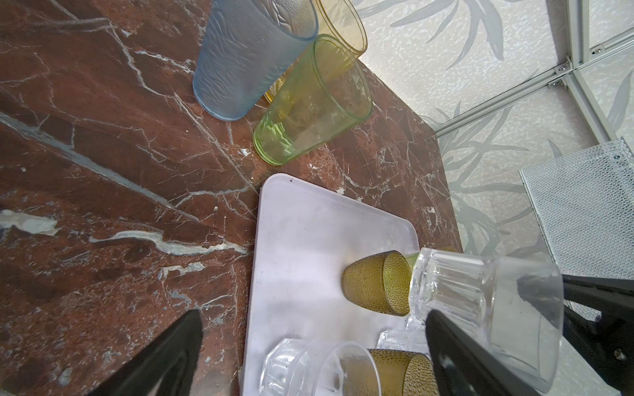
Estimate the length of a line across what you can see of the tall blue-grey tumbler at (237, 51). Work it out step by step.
True size ≈ 8.1 cm
Edge pixels: (203, 43), (289, 65)
Size in the image = √((289 − 203)² + (65 − 43)²) = 89 px
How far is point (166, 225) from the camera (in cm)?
20.5
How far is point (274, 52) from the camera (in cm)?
18.6
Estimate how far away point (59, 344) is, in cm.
14.7
